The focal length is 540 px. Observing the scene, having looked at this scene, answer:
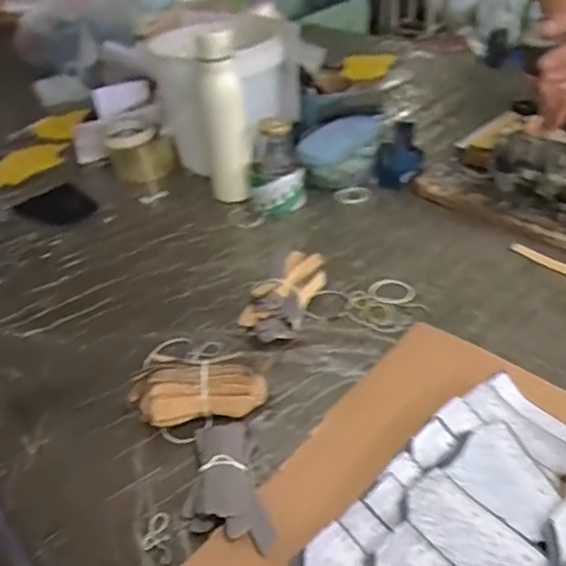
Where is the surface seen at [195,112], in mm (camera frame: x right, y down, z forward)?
(-131, -255, 810)

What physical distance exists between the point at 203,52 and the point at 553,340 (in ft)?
1.780

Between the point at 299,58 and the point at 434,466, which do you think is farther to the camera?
the point at 299,58

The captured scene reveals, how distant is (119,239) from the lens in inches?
30.97

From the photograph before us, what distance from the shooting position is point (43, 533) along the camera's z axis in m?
0.430

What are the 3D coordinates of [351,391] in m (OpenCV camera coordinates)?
(0.065, 0.103, 0.515)

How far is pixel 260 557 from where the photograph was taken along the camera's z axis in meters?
0.394

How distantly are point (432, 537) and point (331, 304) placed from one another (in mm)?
298

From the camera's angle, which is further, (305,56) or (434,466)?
(305,56)

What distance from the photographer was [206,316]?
0.662 metres

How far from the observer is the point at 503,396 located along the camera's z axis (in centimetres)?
48.0

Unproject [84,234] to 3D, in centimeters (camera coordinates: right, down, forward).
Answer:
(-29.4, -7.2, 80.3)

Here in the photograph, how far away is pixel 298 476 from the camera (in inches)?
17.66

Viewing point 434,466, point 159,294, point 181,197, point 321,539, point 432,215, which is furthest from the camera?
point 181,197

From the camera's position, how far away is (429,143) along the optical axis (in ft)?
3.299

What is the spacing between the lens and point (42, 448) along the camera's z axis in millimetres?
495

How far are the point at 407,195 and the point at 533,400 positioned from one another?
419mm

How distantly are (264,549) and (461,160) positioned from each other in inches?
25.00

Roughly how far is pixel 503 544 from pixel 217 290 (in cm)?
42.4

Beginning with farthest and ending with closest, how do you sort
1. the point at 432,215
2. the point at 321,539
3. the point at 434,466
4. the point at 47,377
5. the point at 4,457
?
the point at 432,215
the point at 47,377
the point at 4,457
the point at 434,466
the point at 321,539

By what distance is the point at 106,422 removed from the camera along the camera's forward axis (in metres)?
0.509

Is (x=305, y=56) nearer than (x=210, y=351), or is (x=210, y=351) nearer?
(x=210, y=351)

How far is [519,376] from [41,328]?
1.728 feet
